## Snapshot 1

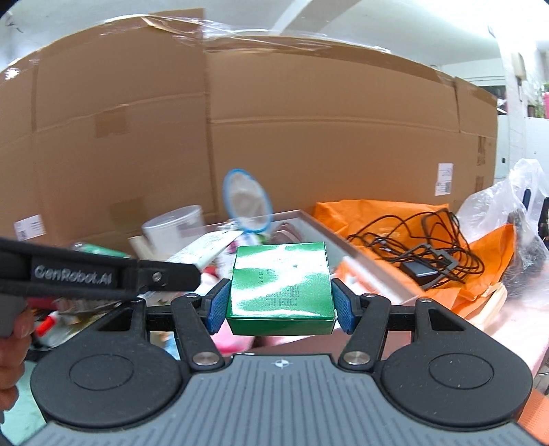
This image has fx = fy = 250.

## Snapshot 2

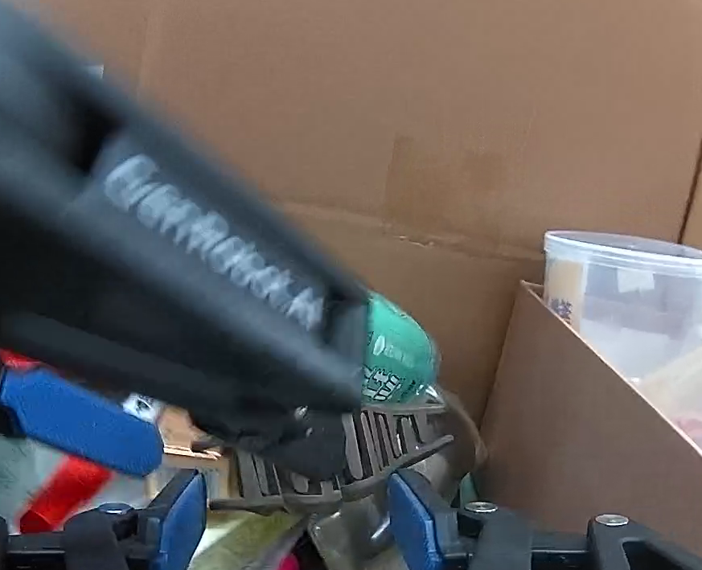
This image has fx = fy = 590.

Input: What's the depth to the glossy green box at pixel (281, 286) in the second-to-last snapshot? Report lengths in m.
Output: Somewhere near 0.128 m.
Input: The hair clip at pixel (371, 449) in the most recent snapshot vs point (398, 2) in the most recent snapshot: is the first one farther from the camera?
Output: No
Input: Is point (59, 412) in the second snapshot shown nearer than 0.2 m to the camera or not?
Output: Yes
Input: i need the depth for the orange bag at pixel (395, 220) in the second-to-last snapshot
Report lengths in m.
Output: Estimated at 0.497 m.
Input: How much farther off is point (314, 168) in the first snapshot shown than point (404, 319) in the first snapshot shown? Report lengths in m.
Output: Something like 0.394 m.
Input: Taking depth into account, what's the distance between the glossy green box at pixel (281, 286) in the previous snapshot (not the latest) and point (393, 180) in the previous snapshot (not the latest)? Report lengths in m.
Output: I'd say 0.507 m.
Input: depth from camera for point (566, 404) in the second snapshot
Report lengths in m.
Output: The depth is 0.240 m.
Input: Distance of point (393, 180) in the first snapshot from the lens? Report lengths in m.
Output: The camera is 0.546 m from point (393, 180) in the first snapshot.
